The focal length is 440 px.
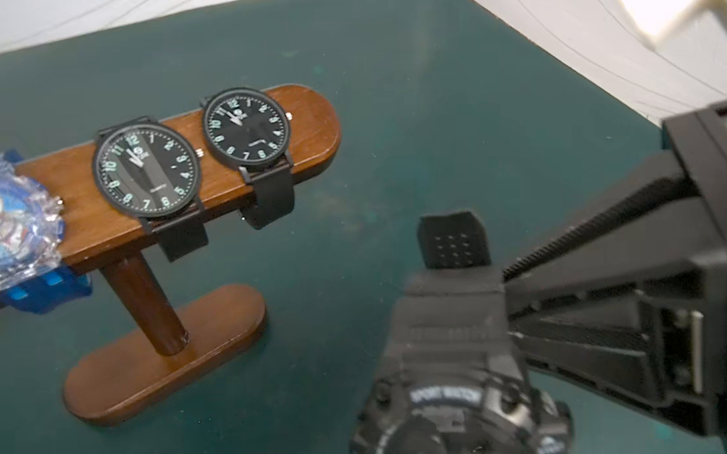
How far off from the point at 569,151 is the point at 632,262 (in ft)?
1.36

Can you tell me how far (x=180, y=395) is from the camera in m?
0.30

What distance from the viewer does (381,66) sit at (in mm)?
543

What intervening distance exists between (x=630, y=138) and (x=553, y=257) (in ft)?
1.51

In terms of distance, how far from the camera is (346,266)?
1.203 ft

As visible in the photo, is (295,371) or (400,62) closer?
(295,371)

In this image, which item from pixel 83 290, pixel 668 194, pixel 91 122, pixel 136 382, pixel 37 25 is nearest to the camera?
pixel 668 194

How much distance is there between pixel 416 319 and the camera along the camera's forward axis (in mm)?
110

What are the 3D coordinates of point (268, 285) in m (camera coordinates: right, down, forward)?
(-0.070, 0.044, 0.353)

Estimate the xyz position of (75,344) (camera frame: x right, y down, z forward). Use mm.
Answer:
(-189, 76, 322)

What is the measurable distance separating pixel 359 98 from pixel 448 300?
0.42m

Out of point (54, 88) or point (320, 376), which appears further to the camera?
point (54, 88)

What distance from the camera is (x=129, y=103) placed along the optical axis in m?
0.47

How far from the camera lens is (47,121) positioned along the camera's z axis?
45.4 centimetres

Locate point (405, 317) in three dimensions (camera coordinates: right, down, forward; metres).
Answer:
(0.011, 0.022, 0.112)

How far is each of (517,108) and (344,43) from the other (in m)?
0.22

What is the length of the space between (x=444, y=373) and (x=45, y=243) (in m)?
0.16

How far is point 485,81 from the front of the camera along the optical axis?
0.54m

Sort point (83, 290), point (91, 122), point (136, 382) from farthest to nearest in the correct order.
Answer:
point (91, 122), point (136, 382), point (83, 290)

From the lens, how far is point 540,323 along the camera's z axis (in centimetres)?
12.6

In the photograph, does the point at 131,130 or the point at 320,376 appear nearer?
the point at 131,130

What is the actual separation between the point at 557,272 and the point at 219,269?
29.5 centimetres

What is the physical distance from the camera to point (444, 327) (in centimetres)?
10.5
